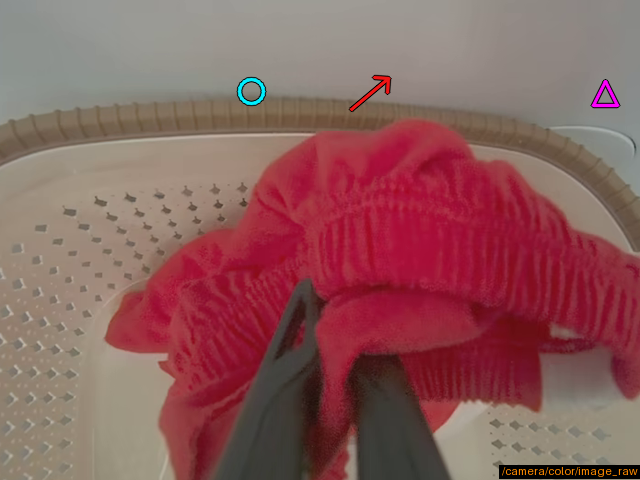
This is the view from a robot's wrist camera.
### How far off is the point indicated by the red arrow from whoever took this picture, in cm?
19.4 centimeters.

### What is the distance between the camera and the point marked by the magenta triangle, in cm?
Roughly 20.8 centimeters from the viewpoint.

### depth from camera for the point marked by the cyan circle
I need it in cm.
The point marked by the cyan circle sits about 19.8 centimeters away.

